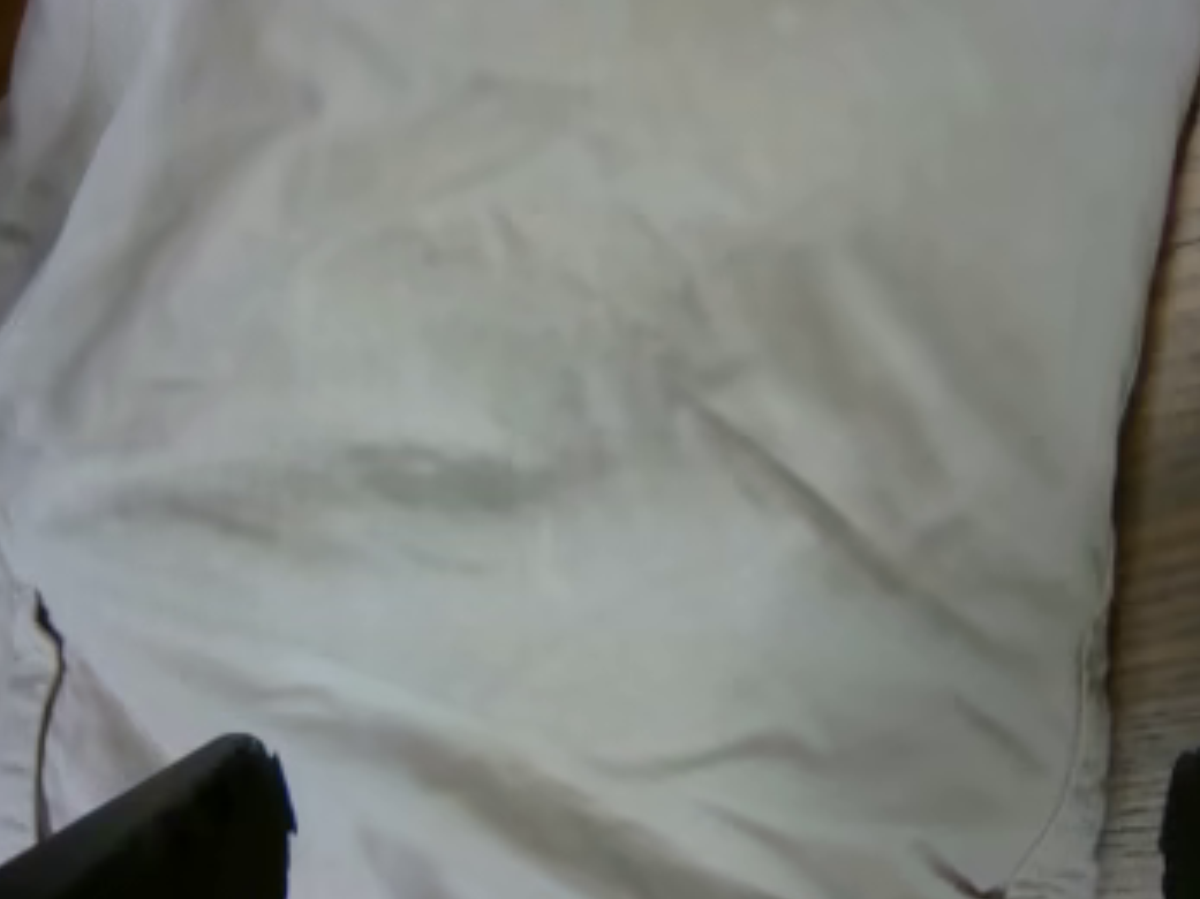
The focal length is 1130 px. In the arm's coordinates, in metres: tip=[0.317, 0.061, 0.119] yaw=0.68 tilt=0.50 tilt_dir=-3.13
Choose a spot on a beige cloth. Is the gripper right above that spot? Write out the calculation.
Beige cloth: at (558, 292)
Spot straight below the gripper: (992, 498)
Offset right in the picture ≈ -0.096 m
Offset up in the picture ≈ 0.036 m
Picture right, in the arm's axes = (cos(yaw), sin(yaw)) = (cos(0.68), sin(0.68)) = (0.778, 0.629)
Picture up, in the arm's axes = (-sin(yaw), cos(yaw)) = (-0.629, 0.778)
Move = offset right × picture right + offset up × picture up = -0.096 × (0.778, 0.629) + 0.036 × (-0.629, 0.778) = (-0.097, -0.032) m
Target = tip + move = (0.317, 0.061) + (-0.097, -0.032) = (0.220, 0.029) m
Length of the move = √((-0.097)² + (-0.032)²) = 0.102 m
Lined up (within 0.02 m)? 0.102 ≥ 0.02, so no
